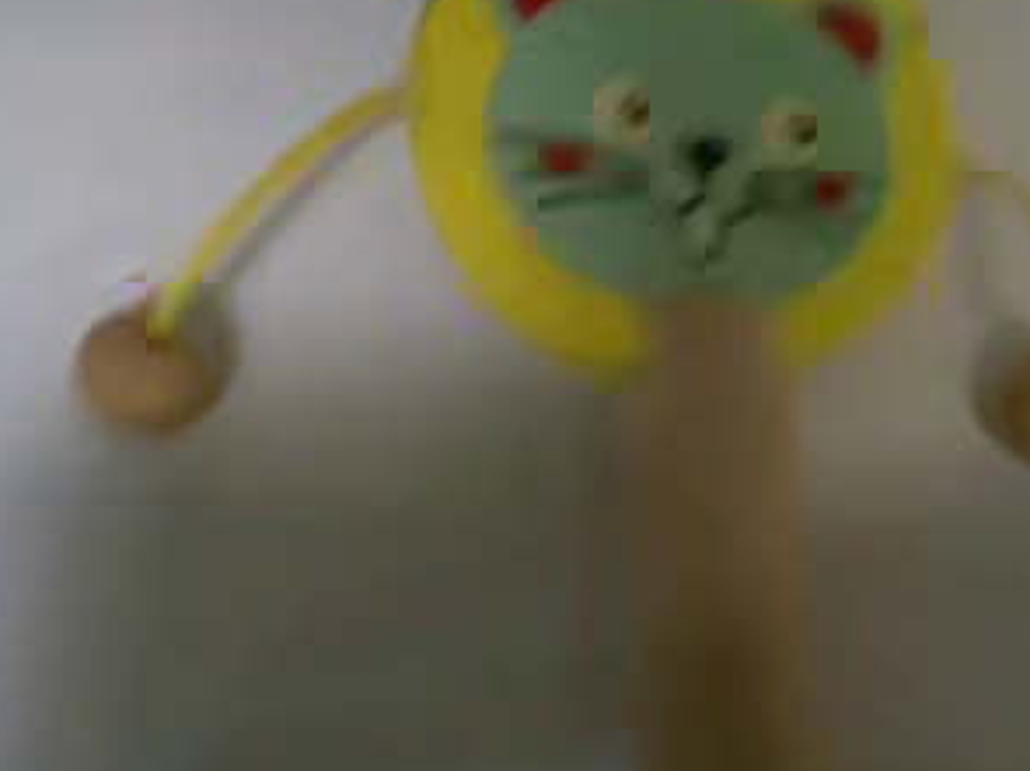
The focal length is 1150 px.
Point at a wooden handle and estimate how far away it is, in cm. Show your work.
Position in the image: (721, 692)
Endpoints: (636, 681), (803, 665)
Size in the image = √((803 − 636)² + (681 − 665)²) = 168 px
Physical size ≈ 1.6 cm
Distance = focal length × physical size / size in the image = 1150 × 1.6 / 168 = 11.0 cm
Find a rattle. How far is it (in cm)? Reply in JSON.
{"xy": [700, 172], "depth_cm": 11.1}
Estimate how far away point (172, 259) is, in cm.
11.5
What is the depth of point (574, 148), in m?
0.111
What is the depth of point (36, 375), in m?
0.113
